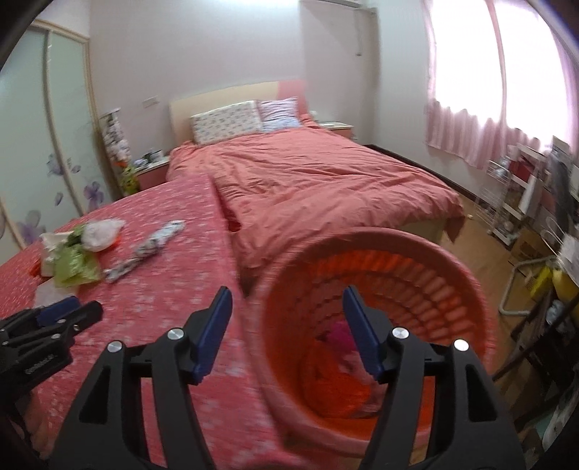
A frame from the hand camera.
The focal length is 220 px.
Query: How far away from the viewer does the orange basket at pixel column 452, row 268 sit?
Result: Roughly 225 mm from the viewpoint.
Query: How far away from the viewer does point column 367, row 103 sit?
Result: Roughly 2537 mm from the viewpoint.
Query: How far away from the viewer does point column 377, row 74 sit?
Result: Roughly 2233 mm from the viewpoint.
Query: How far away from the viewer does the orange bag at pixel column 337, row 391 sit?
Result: Roughly 290 mm from the viewpoint.
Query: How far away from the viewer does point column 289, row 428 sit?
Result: Roughly 124 mm from the viewpoint.
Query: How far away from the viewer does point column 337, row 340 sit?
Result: Roughly 376 mm from the viewpoint.
